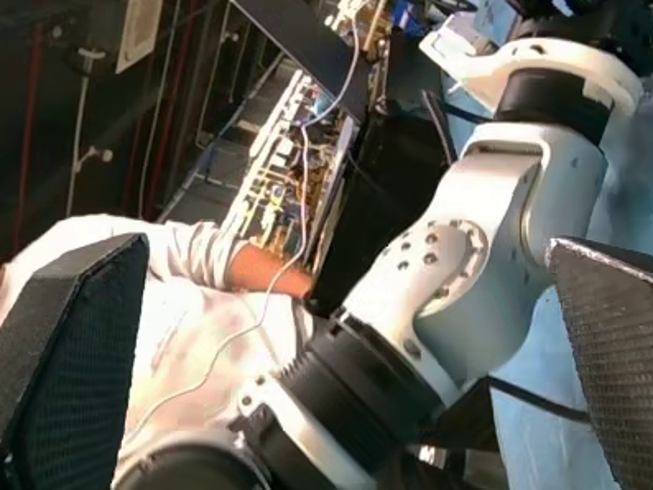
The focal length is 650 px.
Prompt: Compare the depth of the spot at pixel (175, 319) and the spot at pixel (471, 226); which is closer to the camera? Use a full sentence.
Response: Of the spot at pixel (175, 319) and the spot at pixel (471, 226), the one in front from the camera's view is the spot at pixel (471, 226).

Prompt: Compare the depth of the spot at pixel (361, 319) and the spot at pixel (78, 296); which is closer to the camera? Use a full sentence.
Response: Of the spot at pixel (361, 319) and the spot at pixel (78, 296), the one in front from the camera's view is the spot at pixel (78, 296).

Prompt: Compare the depth of the spot at pixel (260, 331) and the spot at pixel (83, 265); which is closer to the camera? Use a full sentence.
Response: Of the spot at pixel (260, 331) and the spot at pixel (83, 265), the one in front from the camera's view is the spot at pixel (83, 265).

Prompt: Report the point-to-point distance between the spot at pixel (361, 319) and the spot at pixel (97, 410). Measure in centimeters. Round it. Use a full sentence.
Response: Taking depth into account, the spot at pixel (361, 319) and the spot at pixel (97, 410) are 18 cm apart.

Prompt: Depth of the spot at pixel (97, 410) from the viewer in centimeters? Round it. Use a full sentence.
Response: From where the picture was taken, the spot at pixel (97, 410) is about 8 cm away.

Prompt: How much is the distance from the spot at pixel (471, 226) to the spot at pixel (78, 296) in centimeters? Round it. Use a full sentence.
Response: The distance from the spot at pixel (471, 226) to the spot at pixel (78, 296) is 19 cm.

Prompt: Please give distance of the spot at pixel (260, 331) from the spot at pixel (83, 265). Measure in centimeters. Round it. Use a full sentence.
Response: The estimated distance from the spot at pixel (83, 265) to the spot at pixel (260, 331) is 87 cm.

